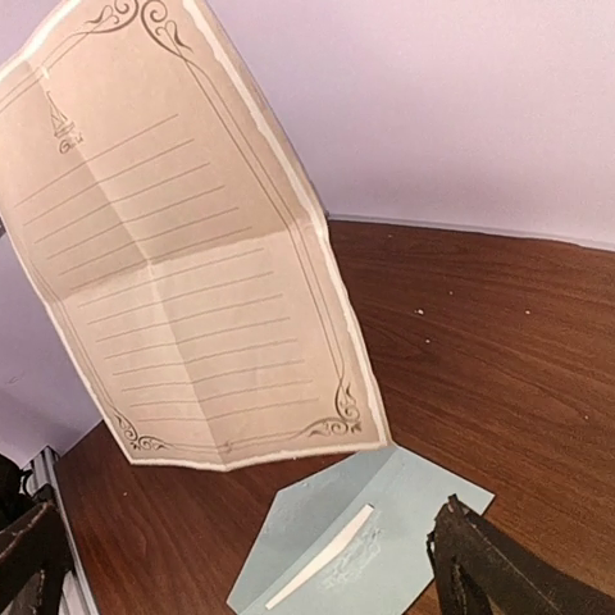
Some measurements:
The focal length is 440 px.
In a swap of the letter and the envelope, is the letter's trip across the image toward the right or left?

Right.

If a scanner bar swept this photo starting at its right side, which would it pass over later, the envelope or the letter?

The letter.

Is the claim 'the envelope is nearer the camera than the letter' true?

No.

If the envelope were perfectly sharp in this shot, would any blur on the letter come from it being behind the focus or in front of the focus?

In front of the focus.

If you pan a magnifier downward starting at the photo's top edge, which of the letter or the envelope does it pass over first?

The letter.

